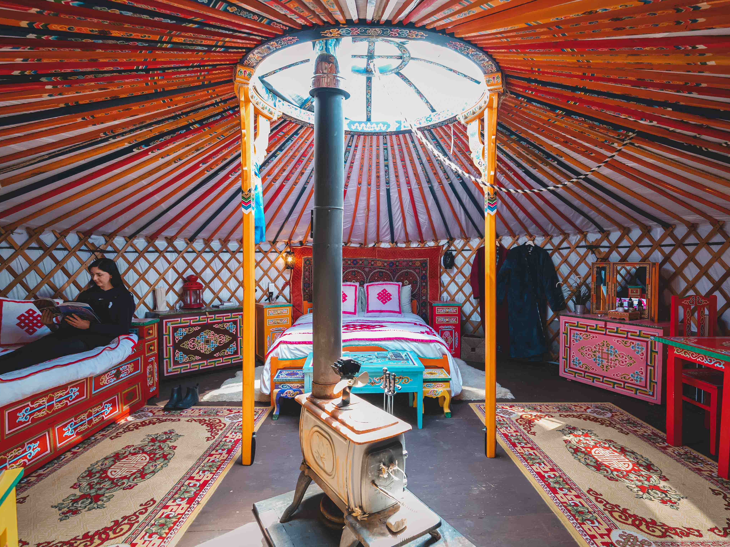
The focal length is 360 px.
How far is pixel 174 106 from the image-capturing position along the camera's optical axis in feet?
6.87

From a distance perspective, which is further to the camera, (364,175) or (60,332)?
(364,175)

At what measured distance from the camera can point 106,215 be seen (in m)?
3.49

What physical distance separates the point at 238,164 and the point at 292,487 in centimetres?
250

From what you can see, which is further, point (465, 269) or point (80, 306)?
point (465, 269)

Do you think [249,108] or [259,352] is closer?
[249,108]

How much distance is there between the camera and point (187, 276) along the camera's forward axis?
14.7 feet

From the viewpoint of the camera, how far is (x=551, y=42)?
59.4 inches

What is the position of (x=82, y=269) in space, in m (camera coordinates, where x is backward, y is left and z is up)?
(-3.65, 2.81, 0.04)

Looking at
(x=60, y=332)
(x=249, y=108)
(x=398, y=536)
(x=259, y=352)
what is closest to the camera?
(x=398, y=536)

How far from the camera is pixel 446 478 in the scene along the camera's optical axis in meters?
2.09

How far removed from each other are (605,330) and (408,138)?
267 cm

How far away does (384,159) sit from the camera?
3.38m

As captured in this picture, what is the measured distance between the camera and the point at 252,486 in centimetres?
203

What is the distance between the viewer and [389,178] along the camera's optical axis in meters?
3.84

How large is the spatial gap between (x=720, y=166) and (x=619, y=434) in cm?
194

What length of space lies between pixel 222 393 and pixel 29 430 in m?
1.47

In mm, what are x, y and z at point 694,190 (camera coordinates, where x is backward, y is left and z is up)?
(-2853, -2680, 677)

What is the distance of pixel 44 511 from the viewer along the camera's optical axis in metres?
1.82

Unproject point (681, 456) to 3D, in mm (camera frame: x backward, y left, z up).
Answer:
(-2248, -2020, -1171)

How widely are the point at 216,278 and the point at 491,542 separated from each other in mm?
4147

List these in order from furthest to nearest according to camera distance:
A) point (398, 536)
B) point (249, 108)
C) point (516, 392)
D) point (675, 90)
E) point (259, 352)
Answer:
point (259, 352) → point (516, 392) → point (249, 108) → point (675, 90) → point (398, 536)

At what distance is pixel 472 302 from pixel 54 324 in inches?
173
